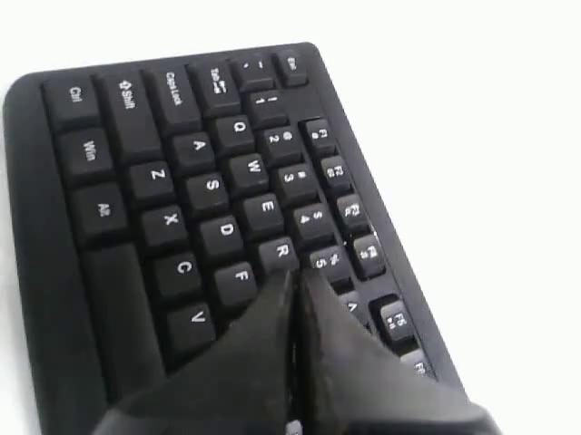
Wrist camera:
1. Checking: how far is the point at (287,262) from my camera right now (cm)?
17.7
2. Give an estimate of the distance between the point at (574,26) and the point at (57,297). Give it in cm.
39.1
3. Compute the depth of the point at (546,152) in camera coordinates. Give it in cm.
28.2
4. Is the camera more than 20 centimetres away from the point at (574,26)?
Yep.
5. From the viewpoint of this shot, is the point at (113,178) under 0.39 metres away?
Yep.
